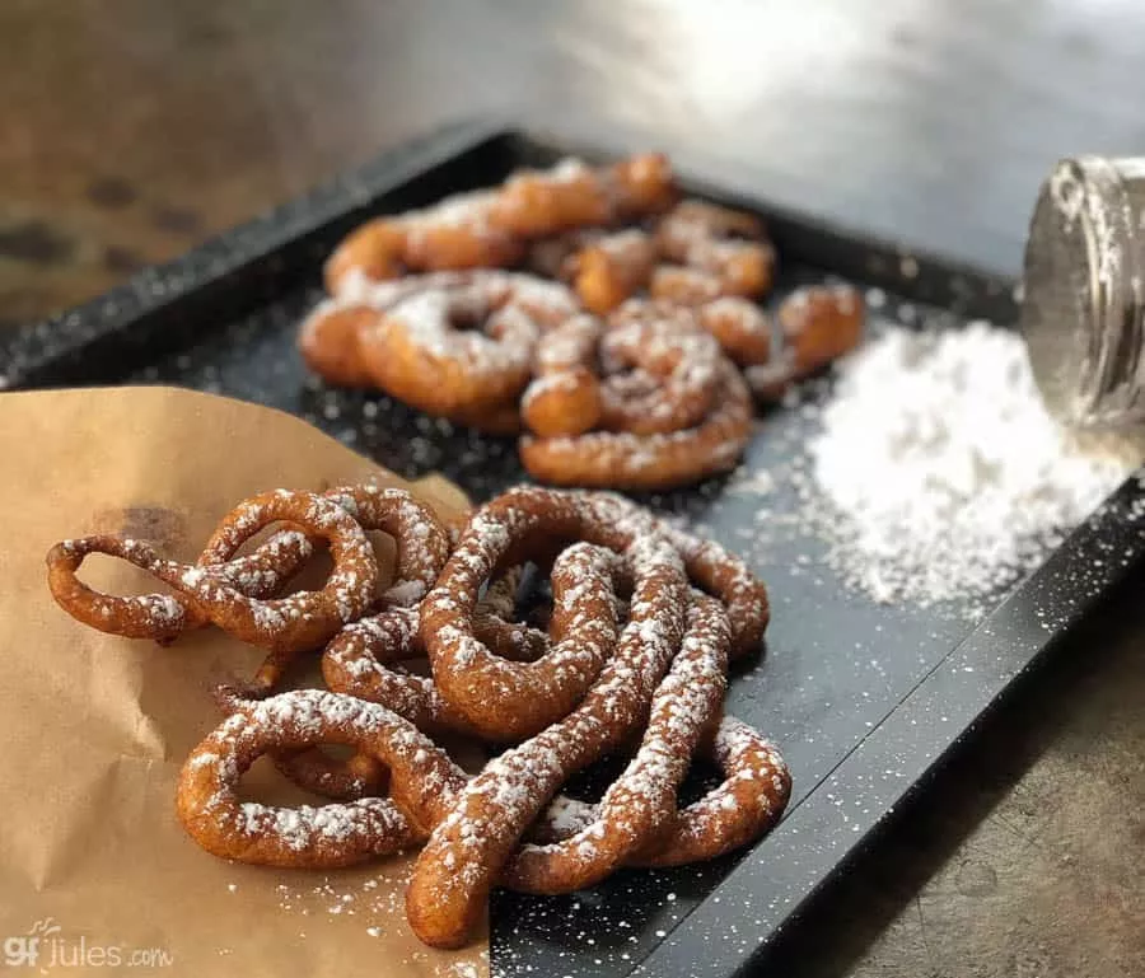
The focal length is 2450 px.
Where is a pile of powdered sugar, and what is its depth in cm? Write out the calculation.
Pixel: (948, 466)
Edges: (811, 443), (1108, 494)
Size in pixels = √((1108 − 811)² + (494 − 443)²) = 301 px
Physical size ≈ 8.5 cm
Distance from the camera = focal length × physical size / size in pixels = 2450 × 8.5 / 301 = 69.2 cm
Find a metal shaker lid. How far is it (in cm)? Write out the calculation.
Pixel: (1068, 285)
Edges: (1060, 417), (1075, 160)
Size in pixels = √((1075 − 1060)² + (417 − 160)²) = 257 px
Physical size ≈ 7.2 cm
Distance from the camera = focal length × physical size / size in pixels = 2450 × 7.2 / 257 = 68.6 cm
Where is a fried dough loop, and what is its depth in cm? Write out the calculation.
Pixel: (471, 689)
Edges: (64, 608), (771, 745)
Size in pixels = √((771 − 64)² + (745 − 608)²) = 720 px
Physical size ≈ 17.0 cm
Distance from the camera = focal length × physical size / size in pixels = 2450 × 17.0 / 720 = 57.8 cm
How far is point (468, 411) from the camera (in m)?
0.710
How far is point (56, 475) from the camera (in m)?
0.609
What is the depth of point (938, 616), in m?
0.643
